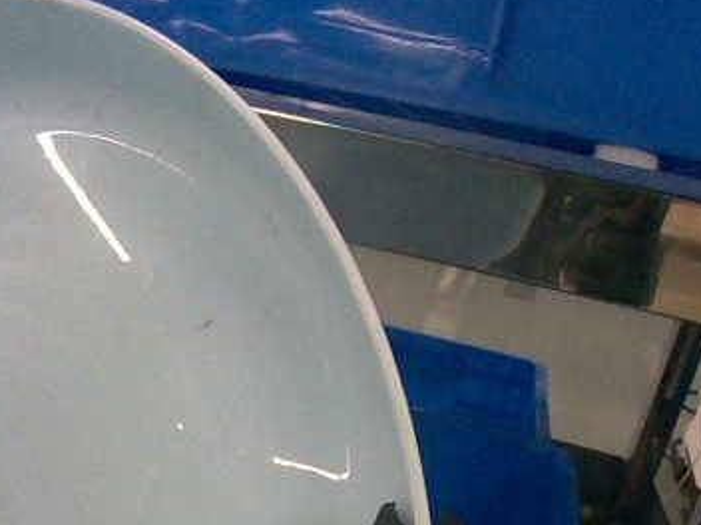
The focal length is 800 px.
The distance between the lens and the surface at (251,325) is 4.6 inches.
Relative to the camera, the surface at (457,382) sits at a depth of 40.8 inches.
Of the surface at (257,18) and the surface at (134,458), the shallower in depth is the surface at (134,458).
